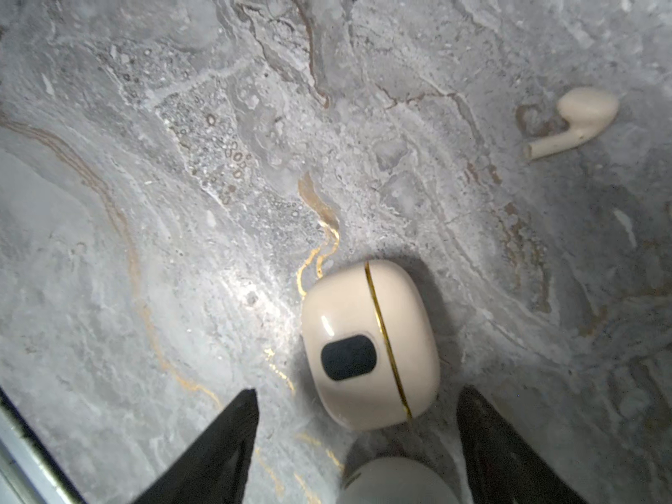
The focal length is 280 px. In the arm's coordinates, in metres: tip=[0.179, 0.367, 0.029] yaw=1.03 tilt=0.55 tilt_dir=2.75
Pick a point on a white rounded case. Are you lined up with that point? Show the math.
White rounded case: pixel (396, 480)
Going straight down, the gripper lands at: (361, 406)
Offset right in the image ≈ 0.012 m
Offset up in the image ≈ -0.026 m
Image right, in the arm's axes = (cos(yaw), sin(yaw)) = (cos(1.03), sin(1.03)) = (0.515, 0.857)
Image up, in the arm's axes = (-sin(yaw), cos(yaw)) = (-0.857, 0.515)
Move = offset right × image right + offset up × image up = 0.012 × (0.515, 0.857) + (-0.026) × (-0.857, 0.515) = (0.028, -0.003) m
Goal = tip + move = (0.179, 0.367) + (0.028, -0.003) = (0.207, 0.364) m
Length of the move = √(0.028² + (-0.003)²) = 0.028 m
Lined up (within 0.02 m)? 0.028 ≥ 0.02, so no
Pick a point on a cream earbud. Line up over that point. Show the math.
Cream earbud: pixel (579, 121)
Going straight down, the gripper lands at: (361, 406)
Offset right in the image ≈ 0.079 m
Offset up in the image ≈ 0.094 m
Image right, in the arm's axes = (cos(yaw), sin(yaw)) = (cos(1.03), sin(1.03)) = (0.515, 0.857)
Image up, in the arm's axes = (-sin(yaw), cos(yaw)) = (-0.857, 0.515)
Move = offset right × image right + offset up × image up = 0.079 × (0.515, 0.857) + 0.094 × (-0.857, 0.515) = (-0.040, 0.116) m
Goal = tip + move = (0.179, 0.367) + (-0.040, 0.116) = (0.139, 0.483) m
Length of the move = √((-0.040)² + 0.116²) = 0.123 m
Already lined up (within 0.02 m)? 0.123 ≥ 0.02, so no
